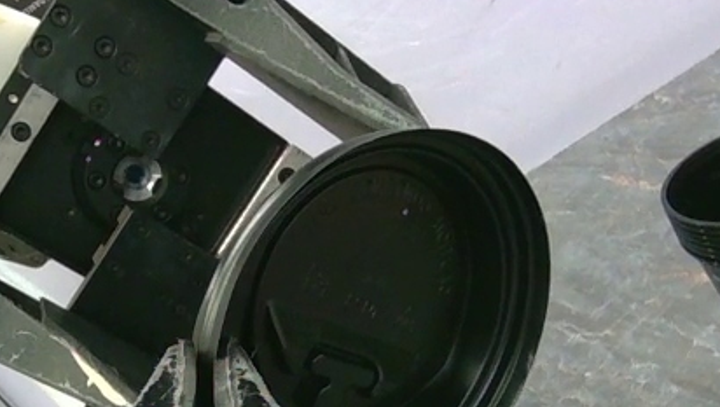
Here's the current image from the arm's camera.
- Taking depth into account, what's the distance between the spot at (x=633, y=275) and the spot at (x=710, y=299)?
- 0.063 meters
- Is the spot at (x=240, y=173) or is the spot at (x=416, y=55) the farther one from the camera?
- The spot at (x=416, y=55)
- If I'm looking through this camera, how far away is the spot at (x=207, y=13)?
- 0.202 meters
- Say which is nearer to the lens: the spot at (x=633, y=275) or the spot at (x=294, y=186).
- The spot at (x=294, y=186)
